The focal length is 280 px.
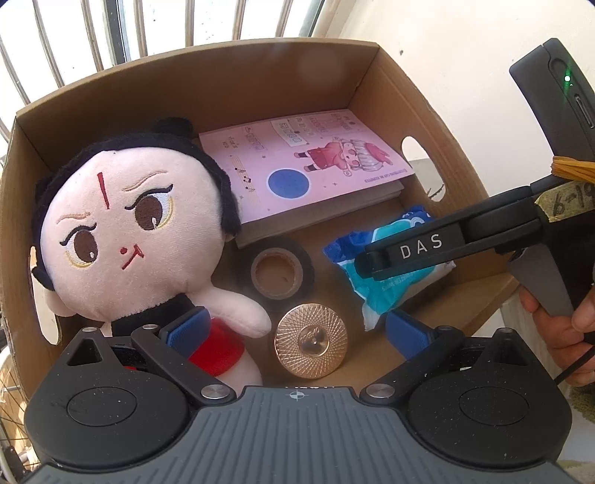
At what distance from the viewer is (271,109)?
26.6cm

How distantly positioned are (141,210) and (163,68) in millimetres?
124

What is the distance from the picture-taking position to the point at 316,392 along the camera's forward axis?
0.204 feet

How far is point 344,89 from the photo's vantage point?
283 millimetres

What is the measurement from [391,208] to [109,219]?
273 mm

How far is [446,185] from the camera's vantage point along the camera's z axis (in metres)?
0.248

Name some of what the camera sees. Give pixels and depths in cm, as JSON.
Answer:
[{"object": "doll", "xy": [141, 238], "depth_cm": 13.8}, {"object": "open cardboard box", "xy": [223, 80], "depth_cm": 20.5}, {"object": "gold disc", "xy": [310, 340], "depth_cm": 20.0}]

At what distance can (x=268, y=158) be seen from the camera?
24.1 centimetres

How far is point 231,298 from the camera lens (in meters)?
0.177

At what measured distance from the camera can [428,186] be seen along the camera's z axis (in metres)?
0.272

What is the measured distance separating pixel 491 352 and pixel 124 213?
0.183 metres

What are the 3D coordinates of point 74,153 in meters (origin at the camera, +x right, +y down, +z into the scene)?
(-0.206, -0.088, 0.178)

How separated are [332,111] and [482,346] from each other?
30.5 centimetres

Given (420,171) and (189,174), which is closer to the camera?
(189,174)

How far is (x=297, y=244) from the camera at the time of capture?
0.246 meters

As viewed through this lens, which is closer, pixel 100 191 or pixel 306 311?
pixel 100 191

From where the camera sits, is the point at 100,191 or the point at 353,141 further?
the point at 353,141

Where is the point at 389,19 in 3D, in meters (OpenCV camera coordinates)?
(0.220, -0.573, 0.483)
